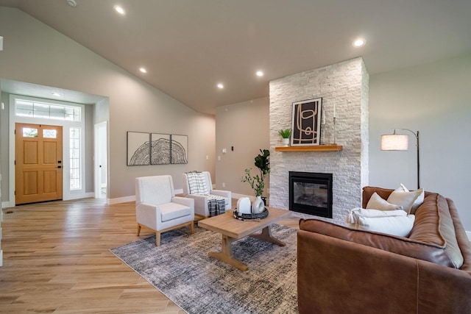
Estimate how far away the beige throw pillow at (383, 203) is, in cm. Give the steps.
Endpoints: (372, 193), (402, 209)
Real span ≈ 33.3 cm
Span in pixels = √((402 − 372)² + (209 − 193)²) = 34 px
Focal length ≈ 220 px
Depth = focal length × real span ÷ span in pixels = 220 × 33.3 ÷ 34 = 215.5 cm
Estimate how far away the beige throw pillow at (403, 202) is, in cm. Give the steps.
Endpoints: (386, 200), (422, 200)
Real span ≈ 36.0 cm
Span in pixels = 422 − 386 = 36 px
Depth = focal length × real span ÷ span in pixels = 220 × 36.0 ÷ 36 = 220.0 cm
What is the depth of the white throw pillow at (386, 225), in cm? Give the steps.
Endpoints: (357, 227), (413, 225)
Real span ≈ 36.3 cm
Span in pixels = √((413 − 357)² + (227 − 225)²) = 56 px
Depth = focal length × real span ÷ span in pixels = 220 × 36.3 ÷ 56 = 142.6 cm
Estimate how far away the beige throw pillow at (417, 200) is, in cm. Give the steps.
Endpoints: (401, 183), (414, 213)
Real span ≈ 31.8 cm
Span in pixels = √((414 − 401)² + (213 − 183)²) = 33 px
Depth = focal length × real span ÷ span in pixels = 220 × 31.8 ÷ 33 = 212.0 cm
